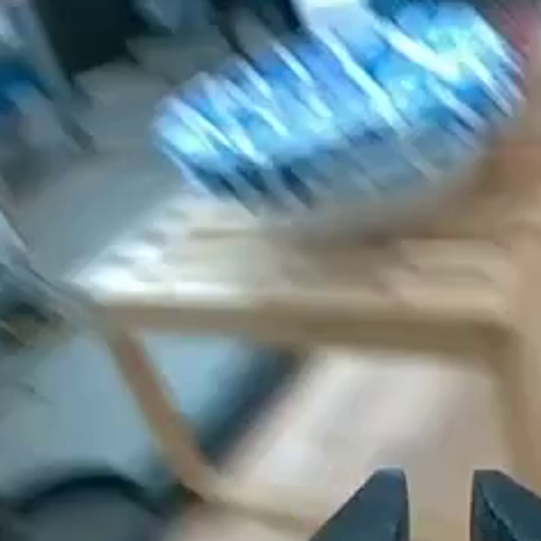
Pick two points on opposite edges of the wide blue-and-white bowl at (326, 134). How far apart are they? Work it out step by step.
Physical size ~ 16.0 cm
Edge pixels: (194, 181), (518, 73)
Apparent size = sqrt((518 - 194)**2 + (181 - 73)**2) = 342 px
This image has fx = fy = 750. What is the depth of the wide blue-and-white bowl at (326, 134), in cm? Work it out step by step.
Distance = focal length * physical size / apparent size = 750 * 16.0 / 342 = 35.1 cm
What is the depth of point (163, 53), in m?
5.58
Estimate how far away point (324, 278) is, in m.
0.35
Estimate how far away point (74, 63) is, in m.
5.08
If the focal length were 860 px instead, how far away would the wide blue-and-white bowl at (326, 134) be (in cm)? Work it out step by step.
Distance = focal length * physical size / apparent size = 860 * 16.0 / 342 = 40.2 cm
